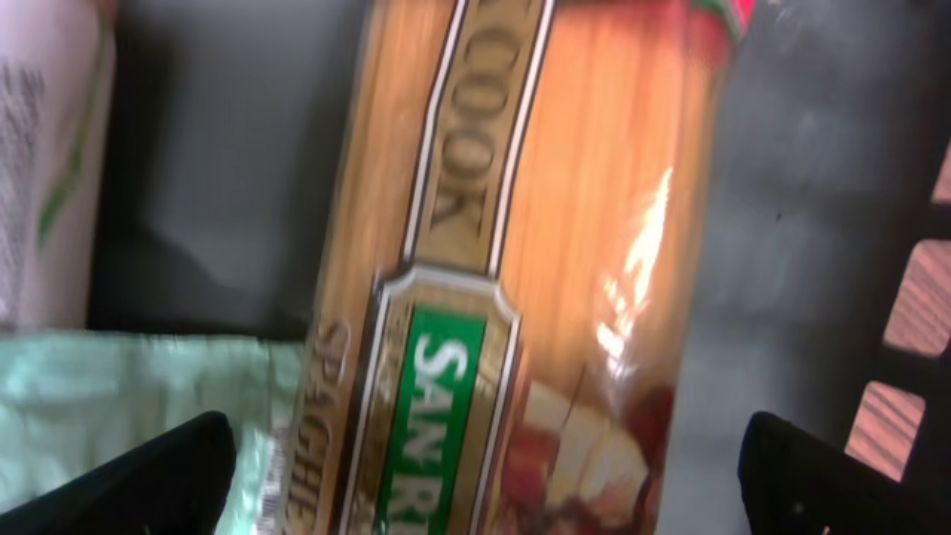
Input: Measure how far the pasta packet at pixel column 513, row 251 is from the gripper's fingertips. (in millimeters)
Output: 39 millimeters.
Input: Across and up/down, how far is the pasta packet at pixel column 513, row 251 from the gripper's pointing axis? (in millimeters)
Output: Right: 7 millimeters and up: 38 millimeters.
